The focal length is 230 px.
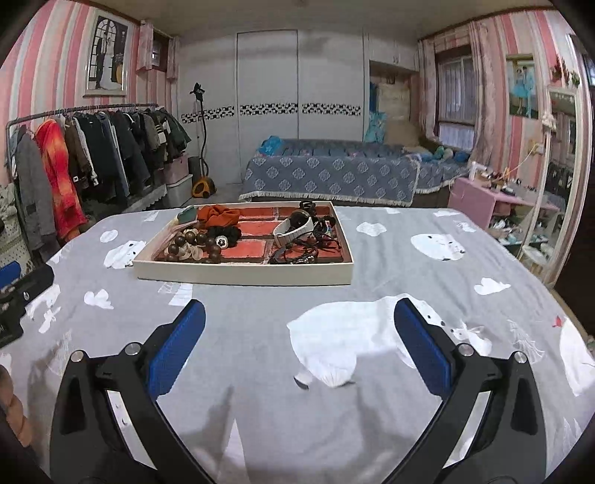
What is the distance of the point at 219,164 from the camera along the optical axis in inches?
135.32

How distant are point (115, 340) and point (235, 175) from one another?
361.4 cm

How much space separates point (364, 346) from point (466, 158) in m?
2.93

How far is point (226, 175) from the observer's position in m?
3.52

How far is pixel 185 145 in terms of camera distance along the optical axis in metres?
2.33

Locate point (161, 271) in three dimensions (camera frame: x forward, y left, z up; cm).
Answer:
(29.7, 20.2, -5.2)

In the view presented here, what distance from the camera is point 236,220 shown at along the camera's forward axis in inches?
17.88

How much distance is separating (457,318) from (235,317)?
0.27 meters

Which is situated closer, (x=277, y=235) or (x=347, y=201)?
(x=277, y=235)

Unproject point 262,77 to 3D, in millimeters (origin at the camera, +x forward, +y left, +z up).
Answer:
(2837, 524, 2407)

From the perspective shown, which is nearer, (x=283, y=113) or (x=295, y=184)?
(x=295, y=184)

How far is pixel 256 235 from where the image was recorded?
431mm

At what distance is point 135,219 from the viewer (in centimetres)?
52.0

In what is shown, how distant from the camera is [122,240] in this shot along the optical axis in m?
0.41

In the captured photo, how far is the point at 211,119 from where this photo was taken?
3.10 m

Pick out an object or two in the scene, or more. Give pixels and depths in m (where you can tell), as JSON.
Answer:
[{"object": "brown bead bracelet", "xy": [193, 246]}, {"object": "grey cloth", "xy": [372, 328], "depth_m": 0.229}, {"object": "pink side table", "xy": [483, 197], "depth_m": 1.245}, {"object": "white band", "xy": [294, 229]}, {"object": "orange scrunchie", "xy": [219, 216], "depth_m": 0.438}]

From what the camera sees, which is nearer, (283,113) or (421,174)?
(421,174)

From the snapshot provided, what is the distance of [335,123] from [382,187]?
2112 mm
